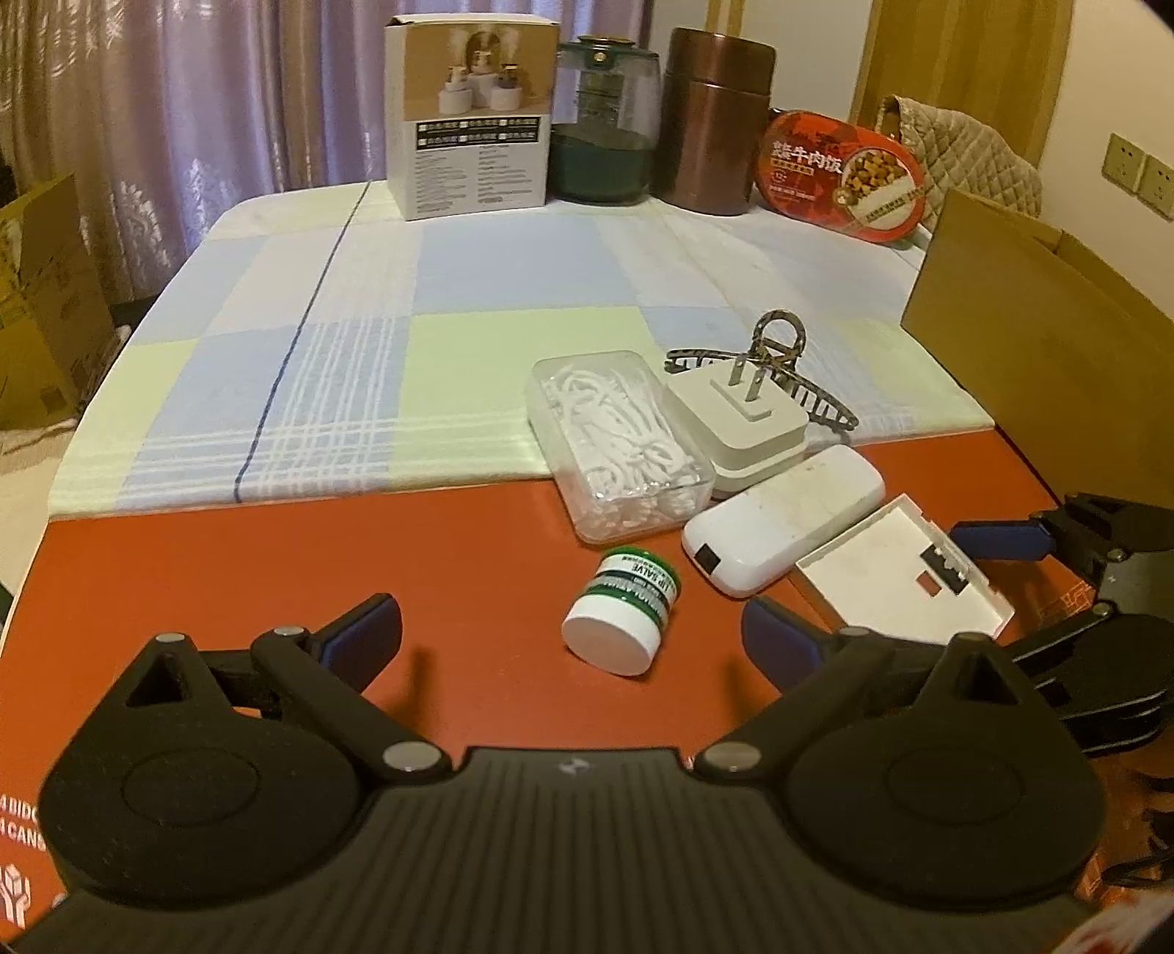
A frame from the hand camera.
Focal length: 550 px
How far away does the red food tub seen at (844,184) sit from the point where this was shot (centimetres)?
49.4 cm.

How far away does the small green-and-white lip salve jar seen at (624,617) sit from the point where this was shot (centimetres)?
16.0 cm.

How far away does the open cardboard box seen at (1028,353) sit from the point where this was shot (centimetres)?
26.1 cm.

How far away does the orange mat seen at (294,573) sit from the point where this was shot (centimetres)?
19.0 cm.

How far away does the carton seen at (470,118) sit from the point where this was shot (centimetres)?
38.0 cm.

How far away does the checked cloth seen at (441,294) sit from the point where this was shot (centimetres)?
33.9 cm.

